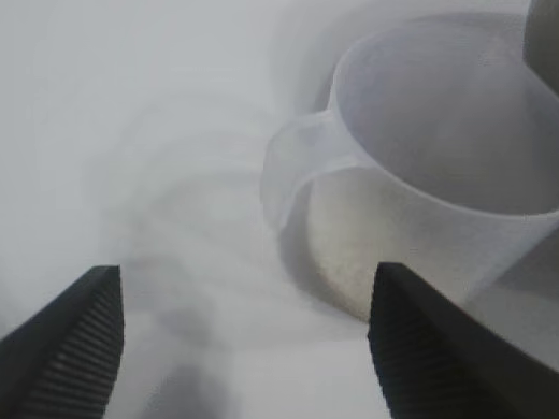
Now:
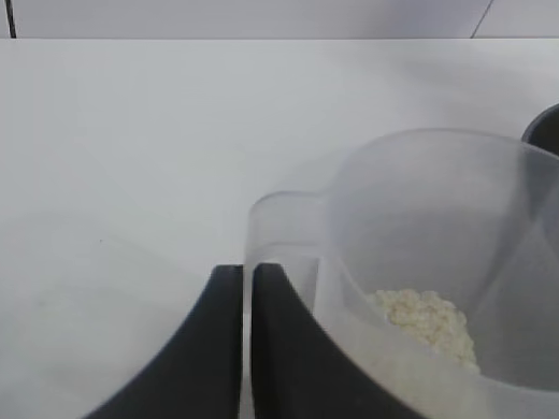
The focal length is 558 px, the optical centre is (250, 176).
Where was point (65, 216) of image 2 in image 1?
[84, 2]
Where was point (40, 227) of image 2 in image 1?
[60, 11]
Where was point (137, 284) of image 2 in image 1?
[155, 60]
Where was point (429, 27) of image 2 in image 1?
out of view
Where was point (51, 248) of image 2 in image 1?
[72, 29]
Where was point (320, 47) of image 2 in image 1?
out of view
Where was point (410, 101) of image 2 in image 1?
out of view
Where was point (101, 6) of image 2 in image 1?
out of view
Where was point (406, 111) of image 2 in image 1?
out of view
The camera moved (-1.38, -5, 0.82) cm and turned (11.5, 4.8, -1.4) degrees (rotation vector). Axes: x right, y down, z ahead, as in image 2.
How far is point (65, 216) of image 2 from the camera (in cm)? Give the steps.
In image 1: (84, 2)
Lens distortion: small
Without the rotation = (84, 2) rotated by (-11.5, -4.8, 1.4) degrees = (43, 112)
Shift in y = 112 - 216 = -104 px
Pixels from centre = 112 - 176 = -64 px
Depth = (focal length · move down - pixels from centre · move ahead) / shift = (558 · (-5) - (-64) · 0.82) / (-104) = (-2790 - (-52.48)) / (-104) = -2737.52 / (-104) = 26.3 cm
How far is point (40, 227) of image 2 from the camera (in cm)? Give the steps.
In image 1: (60, 11)
Lens distortion: small
Without the rotation = (60, 11) rotated by (-11.5, -4.8, 1.4) degrees = (17, 119)
Shift in y = 119 - 227 = -108 px
Pixels from centre = 119 - 176 = -57 px
Depth = (focal length · move down - pixels from centre · move ahead) / shift = (558 · (-5) - (-57) · 0.82) / (-108) = (-2790 - (-46.74)) / (-108) = -2743.26 / (-108) = 25.4 cm
